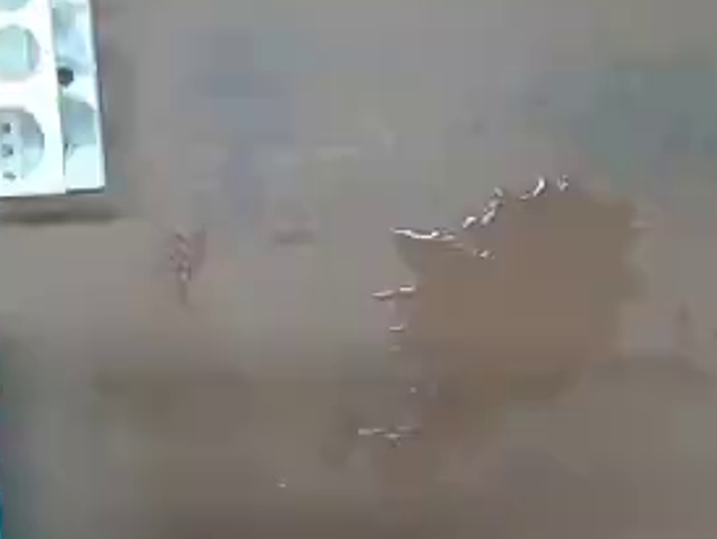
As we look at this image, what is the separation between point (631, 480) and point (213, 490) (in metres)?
0.231

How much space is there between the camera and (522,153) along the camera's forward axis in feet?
1.787

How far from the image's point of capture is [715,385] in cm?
56.1

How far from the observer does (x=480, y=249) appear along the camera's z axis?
0.547 metres

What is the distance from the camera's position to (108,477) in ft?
1.787

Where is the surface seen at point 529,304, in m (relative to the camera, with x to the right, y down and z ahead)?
(0.090, 0.020, 0.551)

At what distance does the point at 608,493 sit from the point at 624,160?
0.586 feet

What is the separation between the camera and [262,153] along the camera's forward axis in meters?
0.536

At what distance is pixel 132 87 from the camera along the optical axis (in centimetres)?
53.0

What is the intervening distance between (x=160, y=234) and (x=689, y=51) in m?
0.284

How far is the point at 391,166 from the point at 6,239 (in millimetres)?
206

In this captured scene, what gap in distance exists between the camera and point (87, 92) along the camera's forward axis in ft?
1.724

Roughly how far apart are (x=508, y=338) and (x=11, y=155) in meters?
0.279

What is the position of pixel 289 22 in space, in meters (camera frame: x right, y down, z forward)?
(-0.037, -0.123, 0.532)

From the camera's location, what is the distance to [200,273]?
0.539 meters

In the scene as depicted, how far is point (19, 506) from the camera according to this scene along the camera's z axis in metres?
0.542

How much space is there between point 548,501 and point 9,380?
0.304 m

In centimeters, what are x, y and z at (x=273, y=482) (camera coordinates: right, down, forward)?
(-4.7, 11.8, 55.0)
